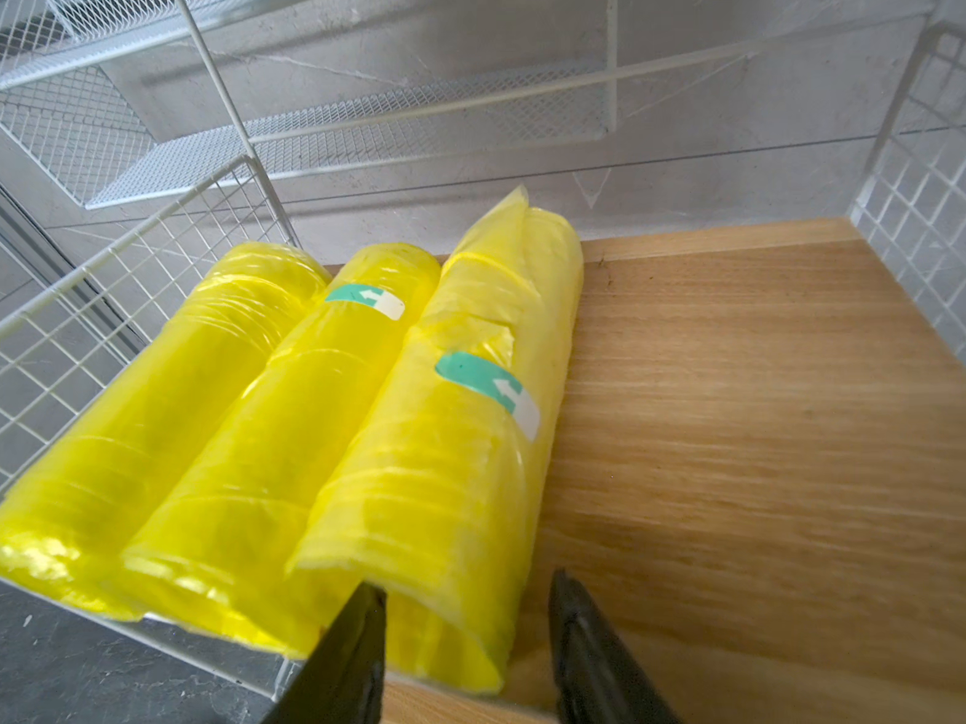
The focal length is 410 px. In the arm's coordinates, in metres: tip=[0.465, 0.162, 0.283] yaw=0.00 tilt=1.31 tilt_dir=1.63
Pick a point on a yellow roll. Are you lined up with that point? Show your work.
Yellow roll: at (449, 406)
Where the gripper would land, going straight down: (476, 596)
Error right in the picture ≈ 0.000 m
Error up in the picture ≈ 0.025 m
Picture right, in the arm's axes = (cos(yaw), sin(yaw)) = (cos(0.00), sin(0.00)) = (1.000, 0.000)
Picture up, in the arm's axes = (-sin(yaw), cos(yaw)) = (0.000, 1.000)
Move = error right × picture right + error up × picture up = 0.000 × (1.000, 0.000) + 0.025 × (0.000, 1.000) = (0.000, 0.025) m
Target = tip + move = (0.465, 0.162) + (0.000, 0.025) = (0.465, 0.187) m
Distance to move = √(0.000² + 0.025²) = 0.025 m
Lined up (within 0.02 m)? 0.025 ≥ 0.02, so no
